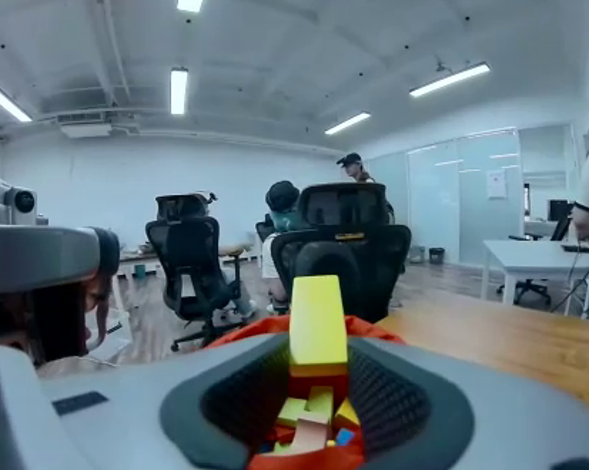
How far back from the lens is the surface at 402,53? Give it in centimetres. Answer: 264.6 centimetres.
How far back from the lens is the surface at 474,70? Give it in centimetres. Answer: 173.2 centimetres.
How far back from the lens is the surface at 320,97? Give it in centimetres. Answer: 428.1 centimetres.
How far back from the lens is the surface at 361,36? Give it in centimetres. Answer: 243.0 centimetres.
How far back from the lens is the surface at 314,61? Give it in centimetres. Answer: 312.9 centimetres.
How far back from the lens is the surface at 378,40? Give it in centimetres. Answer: 246.2 centimetres.
